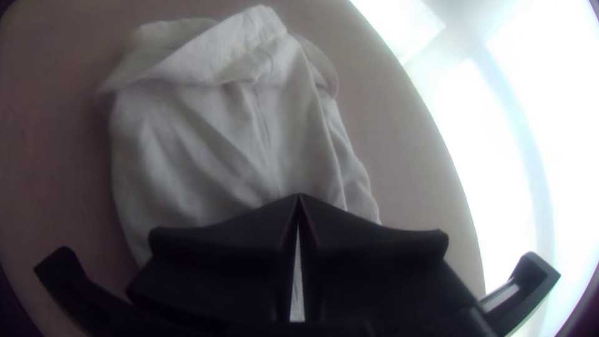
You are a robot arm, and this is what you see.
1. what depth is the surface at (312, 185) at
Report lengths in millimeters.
114 millimeters
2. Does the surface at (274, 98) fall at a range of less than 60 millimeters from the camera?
no
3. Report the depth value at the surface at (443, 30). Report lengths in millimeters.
350 millimeters
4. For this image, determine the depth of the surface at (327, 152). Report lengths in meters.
0.120 meters
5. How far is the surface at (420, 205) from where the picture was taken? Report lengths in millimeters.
188 millimeters
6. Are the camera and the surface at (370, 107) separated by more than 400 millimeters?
no
